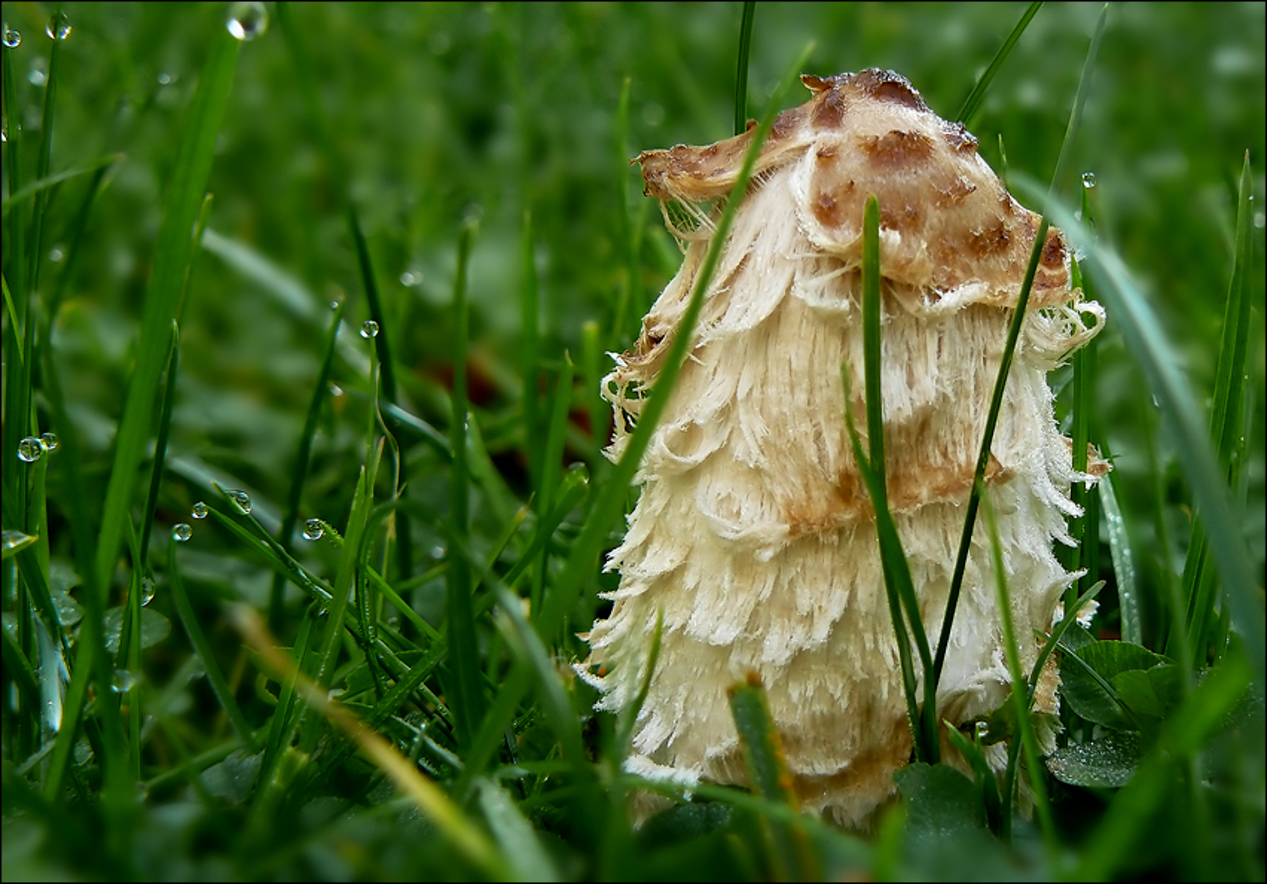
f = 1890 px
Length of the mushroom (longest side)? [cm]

roughly 8.1cm

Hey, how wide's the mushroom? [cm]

roughly 5.4cm

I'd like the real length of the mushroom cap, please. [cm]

roughly 4.7cm

